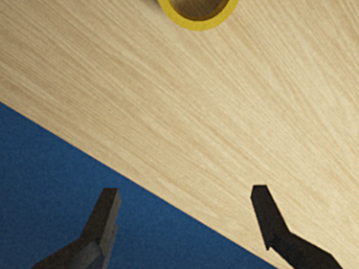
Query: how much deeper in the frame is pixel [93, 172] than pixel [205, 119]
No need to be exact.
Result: Roughly 125 centimetres
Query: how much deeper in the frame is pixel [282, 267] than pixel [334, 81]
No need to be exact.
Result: Roughly 34 centimetres
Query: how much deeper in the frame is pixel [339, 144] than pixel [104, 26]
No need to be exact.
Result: Roughly 10 centimetres
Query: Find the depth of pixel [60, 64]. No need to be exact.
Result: Roughly 33 centimetres
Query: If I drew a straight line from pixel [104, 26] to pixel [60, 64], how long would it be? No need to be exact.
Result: Roughly 9 centimetres
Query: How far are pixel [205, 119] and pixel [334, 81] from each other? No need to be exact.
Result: Roughly 22 centimetres
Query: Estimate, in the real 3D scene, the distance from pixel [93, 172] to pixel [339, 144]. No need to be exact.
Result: Roughly 156 centimetres
